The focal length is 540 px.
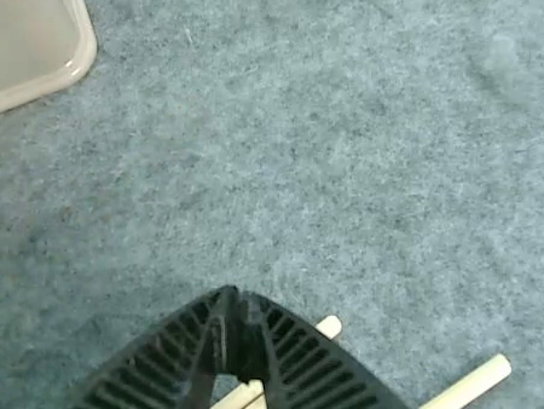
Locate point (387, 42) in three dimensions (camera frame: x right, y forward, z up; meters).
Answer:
(0.042, 0.199, 0.059)

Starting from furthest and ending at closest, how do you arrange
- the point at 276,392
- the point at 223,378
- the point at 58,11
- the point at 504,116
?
the point at 58,11, the point at 504,116, the point at 223,378, the point at 276,392

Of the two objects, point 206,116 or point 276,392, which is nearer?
point 276,392

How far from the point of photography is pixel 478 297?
0.519ft

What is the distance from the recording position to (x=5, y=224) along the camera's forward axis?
19.0cm

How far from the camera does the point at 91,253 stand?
7.08 inches

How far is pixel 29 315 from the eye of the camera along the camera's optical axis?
17.4 centimetres

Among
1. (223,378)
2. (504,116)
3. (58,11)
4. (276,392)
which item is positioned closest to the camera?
(276,392)

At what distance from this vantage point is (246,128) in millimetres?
192

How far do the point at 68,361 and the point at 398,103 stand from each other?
0.135 m

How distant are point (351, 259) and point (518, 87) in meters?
0.083

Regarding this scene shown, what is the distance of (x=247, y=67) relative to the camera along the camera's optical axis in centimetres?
20.3

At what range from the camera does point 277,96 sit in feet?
0.643

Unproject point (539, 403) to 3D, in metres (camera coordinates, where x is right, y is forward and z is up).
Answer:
(0.071, 0.147, -0.053)

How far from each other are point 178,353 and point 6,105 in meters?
0.150

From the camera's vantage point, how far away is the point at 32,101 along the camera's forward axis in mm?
212

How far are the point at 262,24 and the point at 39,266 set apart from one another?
0.120 meters

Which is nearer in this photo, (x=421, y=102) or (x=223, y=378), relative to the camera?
(x=223, y=378)

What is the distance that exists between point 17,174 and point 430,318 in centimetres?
15.0

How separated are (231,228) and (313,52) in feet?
0.245

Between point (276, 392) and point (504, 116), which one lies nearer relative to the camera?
point (276, 392)

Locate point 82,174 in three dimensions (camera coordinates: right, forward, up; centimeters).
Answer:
(-6.7, 19.4, 1.1)

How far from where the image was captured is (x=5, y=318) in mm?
175
